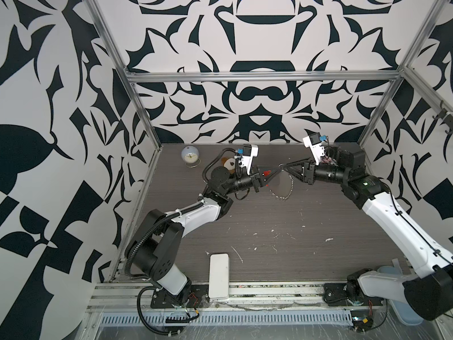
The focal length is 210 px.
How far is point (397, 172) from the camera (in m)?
0.98
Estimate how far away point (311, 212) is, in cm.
97.2
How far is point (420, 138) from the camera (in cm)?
85.3
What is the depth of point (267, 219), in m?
0.94
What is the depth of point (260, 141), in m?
1.28
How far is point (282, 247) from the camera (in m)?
0.87
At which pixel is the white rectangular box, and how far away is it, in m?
(219, 263), 0.780 m
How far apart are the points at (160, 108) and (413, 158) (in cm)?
118.7
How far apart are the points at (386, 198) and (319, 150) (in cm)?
21.2
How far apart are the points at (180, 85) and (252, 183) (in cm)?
64.6
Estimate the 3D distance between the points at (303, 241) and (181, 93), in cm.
87.4
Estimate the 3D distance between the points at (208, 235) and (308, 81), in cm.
82.8
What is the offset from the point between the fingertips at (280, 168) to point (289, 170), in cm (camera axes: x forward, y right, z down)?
-3.2, 2.5, 0.6
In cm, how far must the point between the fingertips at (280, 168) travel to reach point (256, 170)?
8.9
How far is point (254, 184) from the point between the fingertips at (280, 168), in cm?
10.9
